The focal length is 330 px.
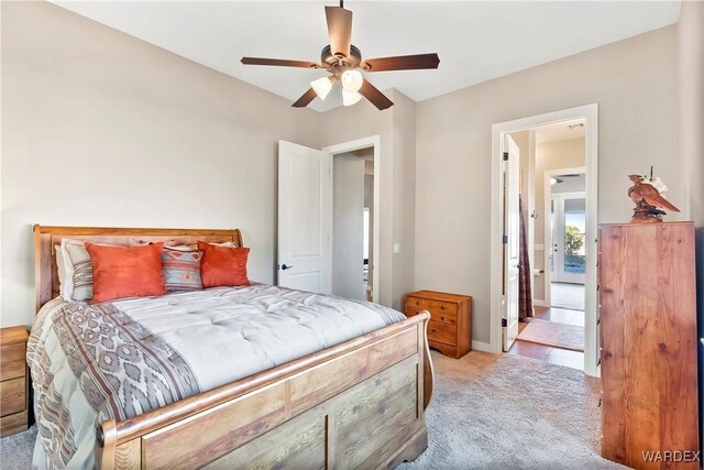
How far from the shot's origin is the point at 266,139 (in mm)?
3844

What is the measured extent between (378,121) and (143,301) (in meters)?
2.91

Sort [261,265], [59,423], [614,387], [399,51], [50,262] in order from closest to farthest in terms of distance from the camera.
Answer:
[59,423]
[614,387]
[50,262]
[399,51]
[261,265]

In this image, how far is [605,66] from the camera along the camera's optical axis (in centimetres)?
285

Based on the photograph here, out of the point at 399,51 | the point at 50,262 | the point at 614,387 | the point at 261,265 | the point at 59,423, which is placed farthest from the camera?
the point at 261,265

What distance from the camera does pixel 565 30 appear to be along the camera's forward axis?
2668mm

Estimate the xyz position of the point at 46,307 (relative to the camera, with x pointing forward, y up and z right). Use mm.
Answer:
(2154, -474, -1994)

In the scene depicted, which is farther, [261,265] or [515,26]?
[261,265]

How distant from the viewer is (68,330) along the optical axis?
1590mm

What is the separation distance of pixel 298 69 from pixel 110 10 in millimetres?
1547

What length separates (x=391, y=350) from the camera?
1697mm

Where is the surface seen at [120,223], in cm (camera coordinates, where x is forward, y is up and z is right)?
(275, 9, -193)

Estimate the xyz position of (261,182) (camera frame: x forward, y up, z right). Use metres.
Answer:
(3.79, 0.61, -1.04)

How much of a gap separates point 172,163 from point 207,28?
1.20 metres

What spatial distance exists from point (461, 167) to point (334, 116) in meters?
1.75

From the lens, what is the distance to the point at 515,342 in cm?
382

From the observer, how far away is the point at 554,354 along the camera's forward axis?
342cm

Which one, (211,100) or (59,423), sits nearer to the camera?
(59,423)

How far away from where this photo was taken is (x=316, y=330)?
1.47 m

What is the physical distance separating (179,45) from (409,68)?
215 cm

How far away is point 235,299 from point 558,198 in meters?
8.88

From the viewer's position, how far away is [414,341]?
6.14 ft

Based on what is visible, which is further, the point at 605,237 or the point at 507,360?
the point at 507,360
